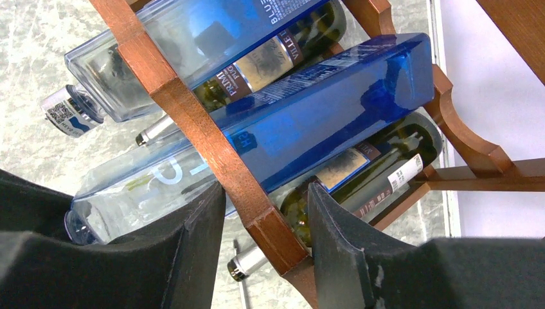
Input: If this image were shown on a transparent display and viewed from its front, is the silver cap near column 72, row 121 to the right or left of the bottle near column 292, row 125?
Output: left
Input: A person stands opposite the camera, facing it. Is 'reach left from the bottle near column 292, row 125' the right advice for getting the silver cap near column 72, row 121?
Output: no
